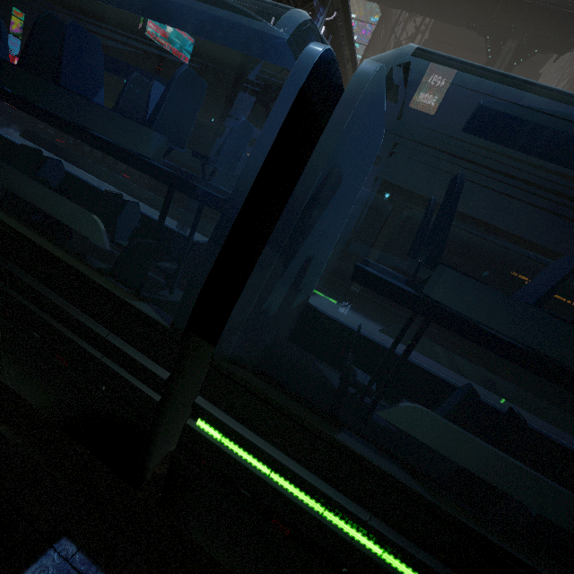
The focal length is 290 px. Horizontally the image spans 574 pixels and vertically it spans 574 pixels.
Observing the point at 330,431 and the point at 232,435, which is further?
the point at 232,435

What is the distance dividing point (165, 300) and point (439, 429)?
12.6ft

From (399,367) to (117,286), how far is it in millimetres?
2859

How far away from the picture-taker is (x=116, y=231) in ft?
15.5

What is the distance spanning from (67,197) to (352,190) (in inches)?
150

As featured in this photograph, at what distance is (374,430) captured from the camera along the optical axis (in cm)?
368

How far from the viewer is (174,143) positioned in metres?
3.17

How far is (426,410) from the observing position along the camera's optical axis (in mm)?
2123

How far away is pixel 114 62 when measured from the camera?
5.07 metres

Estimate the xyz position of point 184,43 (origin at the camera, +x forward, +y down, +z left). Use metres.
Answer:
(15.73, -13.34, 5.63)

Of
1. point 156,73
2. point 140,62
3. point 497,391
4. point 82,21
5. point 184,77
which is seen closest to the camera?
point 184,77

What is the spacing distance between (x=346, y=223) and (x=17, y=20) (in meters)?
48.9

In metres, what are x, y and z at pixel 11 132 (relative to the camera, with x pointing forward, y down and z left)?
(16.86, -9.09, 16.20)

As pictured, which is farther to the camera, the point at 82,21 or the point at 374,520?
the point at 82,21

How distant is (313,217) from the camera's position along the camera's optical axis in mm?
2533

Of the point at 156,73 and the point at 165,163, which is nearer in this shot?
the point at 165,163

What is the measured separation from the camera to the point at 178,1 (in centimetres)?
314

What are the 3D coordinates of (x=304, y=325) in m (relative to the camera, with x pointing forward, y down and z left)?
(4.84, 0.64, -0.30)

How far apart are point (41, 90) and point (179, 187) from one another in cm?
152

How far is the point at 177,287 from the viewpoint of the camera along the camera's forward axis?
16.4 ft

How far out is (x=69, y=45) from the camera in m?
3.10

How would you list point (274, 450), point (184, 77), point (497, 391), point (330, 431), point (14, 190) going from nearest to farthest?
point (330, 431) < point (274, 450) < point (184, 77) < point (14, 190) < point (497, 391)

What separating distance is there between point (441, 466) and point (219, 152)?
5.02 m
